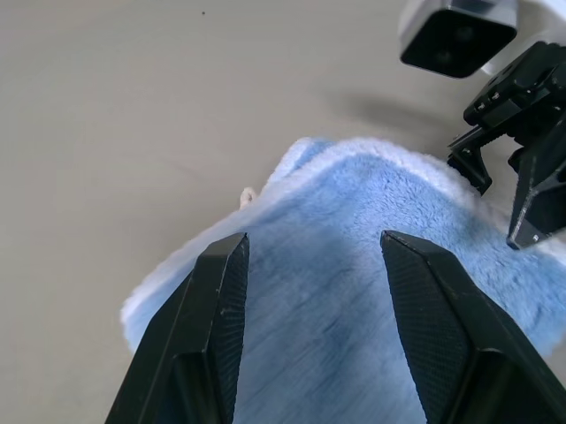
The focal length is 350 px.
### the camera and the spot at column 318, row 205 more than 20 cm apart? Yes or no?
no

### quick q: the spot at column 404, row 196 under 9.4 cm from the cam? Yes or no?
no

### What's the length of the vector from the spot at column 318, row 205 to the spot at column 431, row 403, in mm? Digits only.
93

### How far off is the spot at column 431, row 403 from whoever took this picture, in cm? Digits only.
7.0

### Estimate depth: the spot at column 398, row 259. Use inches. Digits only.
3.6

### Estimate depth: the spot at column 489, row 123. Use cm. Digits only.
16.4

